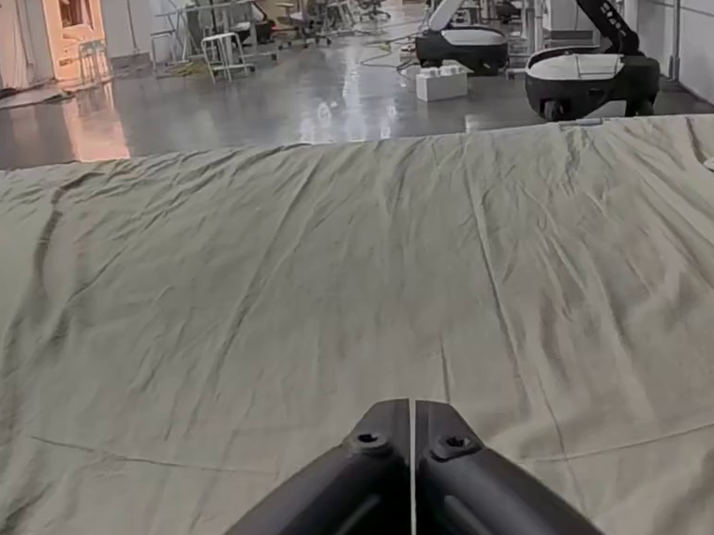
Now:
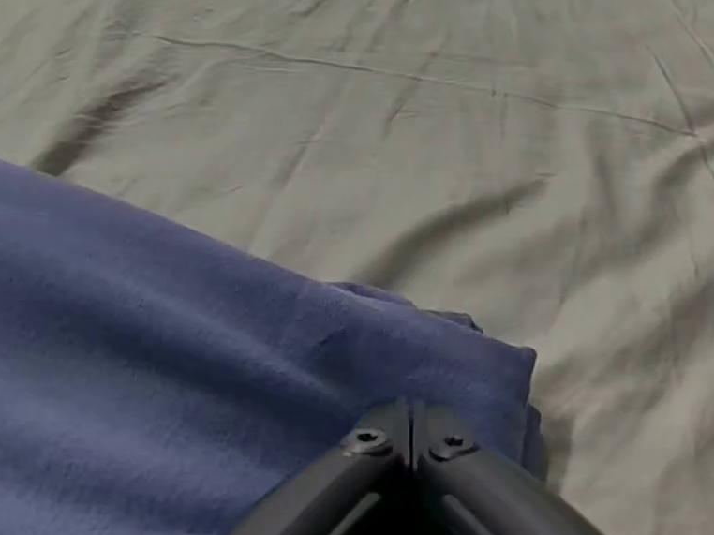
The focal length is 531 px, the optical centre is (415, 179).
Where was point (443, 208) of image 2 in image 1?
out of view
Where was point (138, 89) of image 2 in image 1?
[25, 501]
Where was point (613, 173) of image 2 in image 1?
out of view
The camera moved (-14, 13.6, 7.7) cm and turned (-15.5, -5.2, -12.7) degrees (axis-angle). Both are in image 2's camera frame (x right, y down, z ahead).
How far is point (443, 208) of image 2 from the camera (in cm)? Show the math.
Match in image 1: out of view, so can't triangulate
Depth by eye: about 21.1 cm
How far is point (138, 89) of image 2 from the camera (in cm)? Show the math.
Match in image 1: (25, 501)
Lens distortion: too large to triangulate
Depth by eye: about 26.6 cm
